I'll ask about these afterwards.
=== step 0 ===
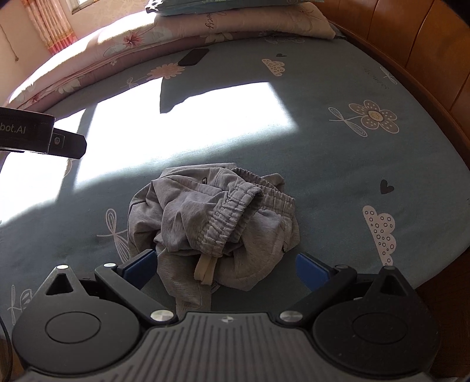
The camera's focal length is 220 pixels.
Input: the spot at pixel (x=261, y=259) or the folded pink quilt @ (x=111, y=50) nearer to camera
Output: That would be the spot at pixel (x=261, y=259).
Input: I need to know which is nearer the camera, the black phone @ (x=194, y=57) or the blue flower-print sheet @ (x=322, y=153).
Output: Should be the blue flower-print sheet.
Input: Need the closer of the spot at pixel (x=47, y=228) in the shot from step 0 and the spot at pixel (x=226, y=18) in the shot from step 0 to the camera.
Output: Going with the spot at pixel (x=47, y=228) in the shot from step 0.
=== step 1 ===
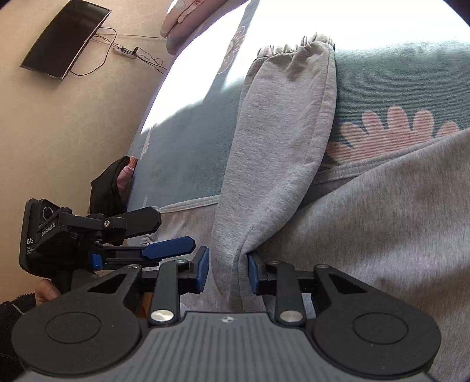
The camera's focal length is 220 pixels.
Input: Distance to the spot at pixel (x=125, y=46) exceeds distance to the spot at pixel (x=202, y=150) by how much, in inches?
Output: 34.6 in.
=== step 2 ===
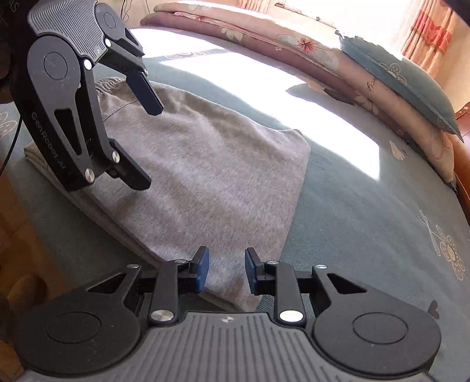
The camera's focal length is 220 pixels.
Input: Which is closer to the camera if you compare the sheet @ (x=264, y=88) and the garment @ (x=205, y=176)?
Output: The garment, I think.
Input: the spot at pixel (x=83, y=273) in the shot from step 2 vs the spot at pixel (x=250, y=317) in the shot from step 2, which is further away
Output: That would be the spot at pixel (x=83, y=273) in the shot from step 2.
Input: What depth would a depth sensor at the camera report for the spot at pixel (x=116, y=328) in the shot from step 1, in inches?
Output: Approximately 1.9 in.
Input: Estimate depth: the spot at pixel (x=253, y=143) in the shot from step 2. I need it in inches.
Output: 10.6 in.
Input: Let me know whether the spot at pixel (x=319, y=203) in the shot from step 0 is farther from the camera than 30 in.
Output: nope
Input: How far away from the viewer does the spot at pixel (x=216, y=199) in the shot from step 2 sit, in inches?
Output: Roughly 8.2 in from the viewpoint.
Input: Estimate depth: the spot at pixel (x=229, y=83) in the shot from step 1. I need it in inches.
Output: Its depth is about 14.3 in.
